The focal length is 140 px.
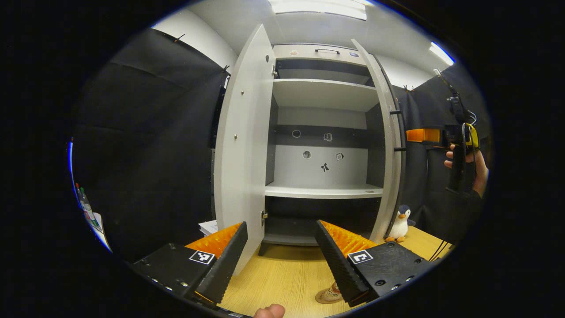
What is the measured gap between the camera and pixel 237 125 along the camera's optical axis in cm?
21.8

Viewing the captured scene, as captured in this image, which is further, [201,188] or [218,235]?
[201,188]

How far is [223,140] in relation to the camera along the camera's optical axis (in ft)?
0.59

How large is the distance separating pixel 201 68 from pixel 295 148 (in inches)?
36.83

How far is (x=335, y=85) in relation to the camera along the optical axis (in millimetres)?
426

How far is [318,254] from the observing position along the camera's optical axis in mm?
443

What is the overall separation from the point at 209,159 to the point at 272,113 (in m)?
0.67

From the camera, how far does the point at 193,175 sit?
0.77m

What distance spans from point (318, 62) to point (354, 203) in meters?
0.77

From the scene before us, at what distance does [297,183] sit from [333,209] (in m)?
0.24

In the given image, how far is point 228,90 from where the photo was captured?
0.609 ft

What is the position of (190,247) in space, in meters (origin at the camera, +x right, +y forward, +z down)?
(-0.073, 0.075, 0.079)

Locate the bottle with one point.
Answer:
(332, 292)

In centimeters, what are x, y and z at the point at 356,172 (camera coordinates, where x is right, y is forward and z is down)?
(38.3, 64.6, 6.2)

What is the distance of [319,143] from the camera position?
25.73 inches

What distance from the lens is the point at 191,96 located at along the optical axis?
0.68 m

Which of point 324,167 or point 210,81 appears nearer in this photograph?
point 324,167

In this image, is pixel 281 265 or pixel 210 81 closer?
pixel 281 265
